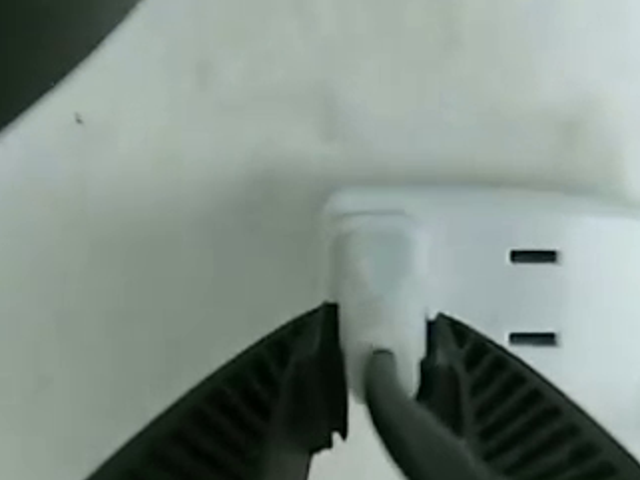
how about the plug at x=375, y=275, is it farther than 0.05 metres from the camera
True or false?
true

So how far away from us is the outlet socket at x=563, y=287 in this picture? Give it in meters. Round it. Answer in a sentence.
Its depth is about 0.14 metres.

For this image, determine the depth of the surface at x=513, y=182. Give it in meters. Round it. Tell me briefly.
About 0.14 metres.

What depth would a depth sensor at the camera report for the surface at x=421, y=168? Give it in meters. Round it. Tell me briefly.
Roughly 0.14 metres from the viewpoint.

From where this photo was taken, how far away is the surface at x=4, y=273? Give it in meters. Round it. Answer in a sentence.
It's 0.15 metres away.

